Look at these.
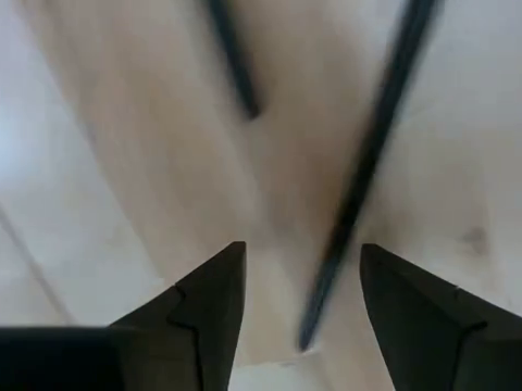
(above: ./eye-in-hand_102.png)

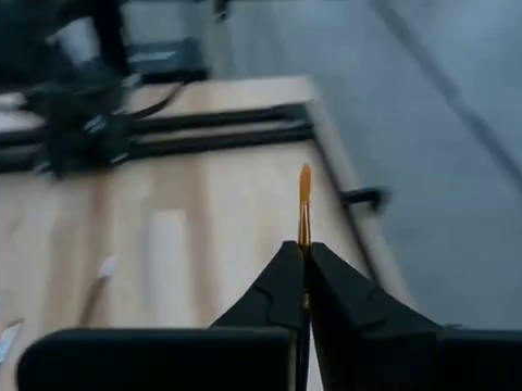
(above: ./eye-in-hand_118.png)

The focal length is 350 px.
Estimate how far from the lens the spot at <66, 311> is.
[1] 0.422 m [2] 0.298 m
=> [1]
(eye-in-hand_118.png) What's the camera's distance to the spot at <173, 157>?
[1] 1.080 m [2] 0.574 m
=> [2]
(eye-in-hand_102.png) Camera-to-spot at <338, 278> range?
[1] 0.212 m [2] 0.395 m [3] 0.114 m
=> [3]
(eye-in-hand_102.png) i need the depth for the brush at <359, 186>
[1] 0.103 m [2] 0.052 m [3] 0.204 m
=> [1]
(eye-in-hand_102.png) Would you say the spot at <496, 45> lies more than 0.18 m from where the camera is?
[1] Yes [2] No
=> [2]
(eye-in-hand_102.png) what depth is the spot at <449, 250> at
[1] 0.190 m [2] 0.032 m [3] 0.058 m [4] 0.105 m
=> [4]
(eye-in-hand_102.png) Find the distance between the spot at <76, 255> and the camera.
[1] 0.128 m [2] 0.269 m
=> [1]
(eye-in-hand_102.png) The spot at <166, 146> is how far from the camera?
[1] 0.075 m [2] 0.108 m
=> [2]
